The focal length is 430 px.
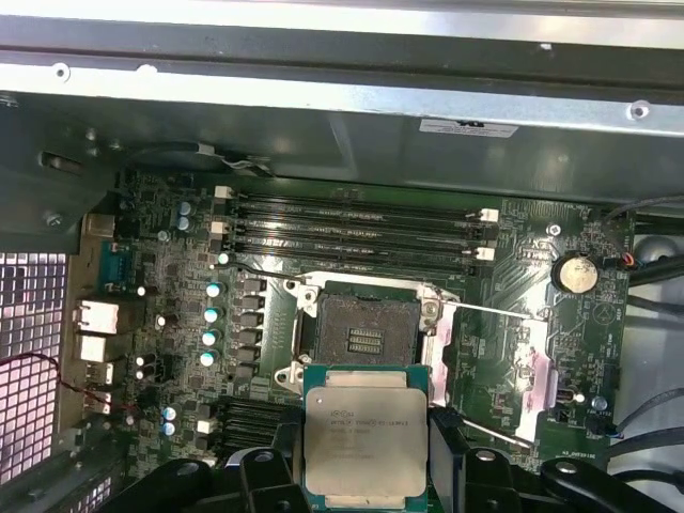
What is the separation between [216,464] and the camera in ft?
0.81

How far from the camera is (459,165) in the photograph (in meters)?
0.19

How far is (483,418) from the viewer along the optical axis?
0.802 ft

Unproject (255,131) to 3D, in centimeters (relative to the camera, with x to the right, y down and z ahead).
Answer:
(-3.4, -5.3, 17.3)

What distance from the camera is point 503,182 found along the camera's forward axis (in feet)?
0.70

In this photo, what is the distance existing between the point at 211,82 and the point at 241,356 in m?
0.18

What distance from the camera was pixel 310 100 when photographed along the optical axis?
0.10 meters

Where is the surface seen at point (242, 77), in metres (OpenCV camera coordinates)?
(-0.024, -0.045, 0.103)

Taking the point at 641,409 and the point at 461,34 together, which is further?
the point at 641,409

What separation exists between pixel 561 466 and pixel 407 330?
141 mm

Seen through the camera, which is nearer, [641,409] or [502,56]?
[502,56]

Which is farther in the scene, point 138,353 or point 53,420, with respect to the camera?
point 138,353

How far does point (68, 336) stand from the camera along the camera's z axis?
0.23 meters

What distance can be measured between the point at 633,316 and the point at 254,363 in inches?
8.98

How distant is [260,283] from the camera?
0.25 m

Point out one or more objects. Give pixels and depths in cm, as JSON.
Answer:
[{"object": "coin cell battery", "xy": [579, 275], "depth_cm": 23.2}, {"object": "empty socket", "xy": [363, 330], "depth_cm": 24.8}]

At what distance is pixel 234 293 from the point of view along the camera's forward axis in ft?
0.84

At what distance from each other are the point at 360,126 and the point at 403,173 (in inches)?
2.99
